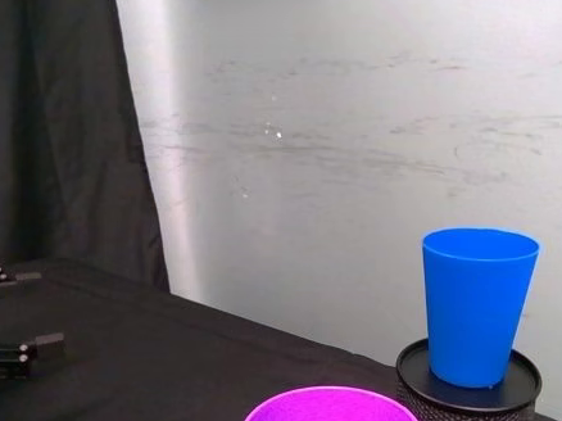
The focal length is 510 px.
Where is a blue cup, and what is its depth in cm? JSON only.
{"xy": [476, 268], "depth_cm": 25.9}
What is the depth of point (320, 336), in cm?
94.2
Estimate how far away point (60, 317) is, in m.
0.62
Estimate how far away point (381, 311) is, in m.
0.84
